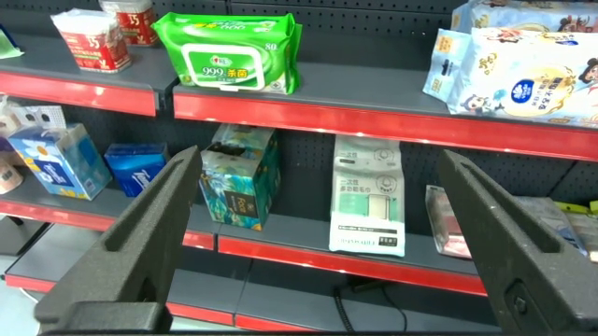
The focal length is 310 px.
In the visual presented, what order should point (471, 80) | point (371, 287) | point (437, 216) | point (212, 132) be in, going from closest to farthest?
point (471, 80)
point (437, 216)
point (212, 132)
point (371, 287)

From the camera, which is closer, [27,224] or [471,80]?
[471,80]

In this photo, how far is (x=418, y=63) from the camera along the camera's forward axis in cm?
56.2

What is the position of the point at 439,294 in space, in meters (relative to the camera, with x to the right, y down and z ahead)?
(0.459, 0.397, 1.010)

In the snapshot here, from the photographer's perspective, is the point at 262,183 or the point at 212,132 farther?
the point at 212,132

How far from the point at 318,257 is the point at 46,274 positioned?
89.9cm

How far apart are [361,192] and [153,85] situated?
1.595 feet

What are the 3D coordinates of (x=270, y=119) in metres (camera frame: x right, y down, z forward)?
(-0.045, -0.084, 0.476)

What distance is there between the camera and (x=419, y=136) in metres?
0.453

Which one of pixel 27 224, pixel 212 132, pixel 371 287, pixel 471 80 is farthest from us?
pixel 27 224

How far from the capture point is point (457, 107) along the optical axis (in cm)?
43.5

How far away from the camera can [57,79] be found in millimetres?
503

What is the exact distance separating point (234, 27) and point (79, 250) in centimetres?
102.3

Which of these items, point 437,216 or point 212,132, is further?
point 212,132

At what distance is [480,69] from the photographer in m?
0.391

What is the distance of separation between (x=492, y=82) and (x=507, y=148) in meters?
0.105

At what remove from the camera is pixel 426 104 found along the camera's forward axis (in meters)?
0.459

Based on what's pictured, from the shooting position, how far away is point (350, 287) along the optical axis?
3.307 feet

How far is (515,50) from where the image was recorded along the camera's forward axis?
14.73 inches

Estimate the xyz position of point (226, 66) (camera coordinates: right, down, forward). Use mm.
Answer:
(-104, -153, 440)

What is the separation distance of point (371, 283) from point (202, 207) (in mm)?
599

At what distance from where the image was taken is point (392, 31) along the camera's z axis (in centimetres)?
63.7

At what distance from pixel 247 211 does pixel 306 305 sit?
0.439 m
